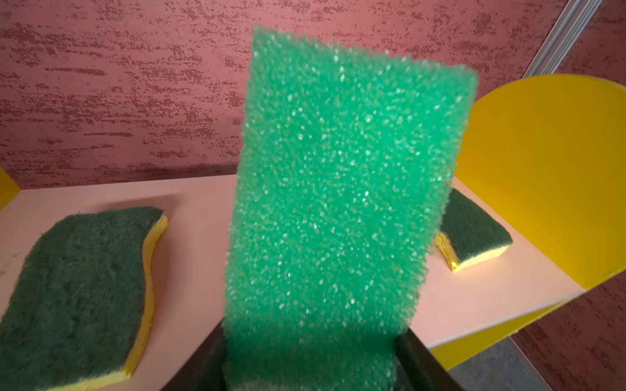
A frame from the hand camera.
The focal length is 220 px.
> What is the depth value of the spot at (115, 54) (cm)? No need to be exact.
29 cm
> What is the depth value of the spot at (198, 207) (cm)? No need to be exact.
22 cm
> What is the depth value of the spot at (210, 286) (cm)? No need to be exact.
16 cm
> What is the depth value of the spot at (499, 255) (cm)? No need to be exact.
21 cm
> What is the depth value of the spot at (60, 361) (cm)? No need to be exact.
11 cm
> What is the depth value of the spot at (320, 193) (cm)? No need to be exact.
6 cm
